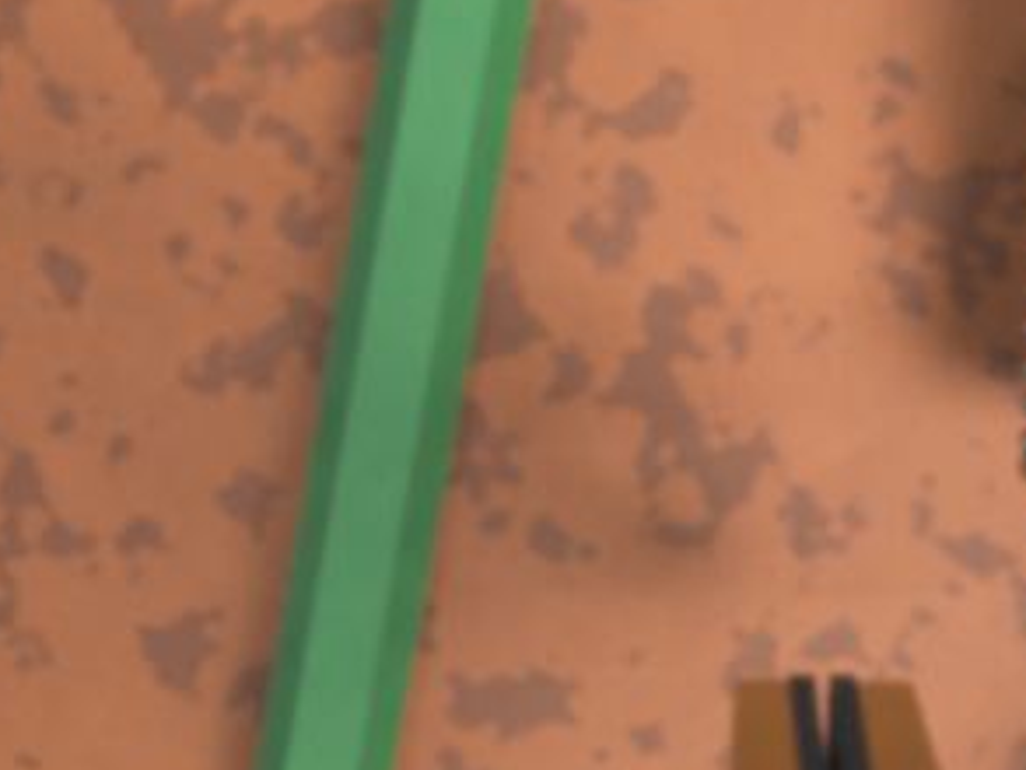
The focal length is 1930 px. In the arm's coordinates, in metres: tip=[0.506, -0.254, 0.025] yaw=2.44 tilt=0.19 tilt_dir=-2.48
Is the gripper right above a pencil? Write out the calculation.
Pencil: at (390, 404)
Where the gripper would land: (791, 616)
Gap right in the image ≈ -0.031 m
Gap up in the image ≈ 0.021 m
Image right, in the arm's axes = (cos(yaw), sin(yaw)) = (cos(2.44), sin(2.44)) = (-0.764, 0.645)
Image up, in the arm's axes = (-sin(yaw), cos(yaw)) = (-0.645, -0.764)
Move = gap right * image right + gap up * image up = -0.031 * (-0.764, 0.645) + 0.021 * (-0.645, -0.764) = (0.010, -0.036) m
New position = tip + move = (0.506, -0.254) + (0.010, -0.036) = (0.516, -0.290) m
Length of the move = sqrt(0.010^2 + (-0.036)^2) = 0.037 m
Lined up (within 0.02 m)? 0.037 >= 0.02, so no
